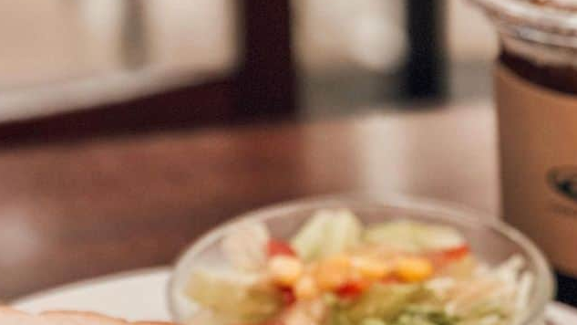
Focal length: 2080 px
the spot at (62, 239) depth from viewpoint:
68.3 centimeters
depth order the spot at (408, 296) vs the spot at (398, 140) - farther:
the spot at (398, 140)
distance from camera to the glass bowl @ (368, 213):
63.3 centimeters
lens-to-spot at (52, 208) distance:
70.7 centimeters
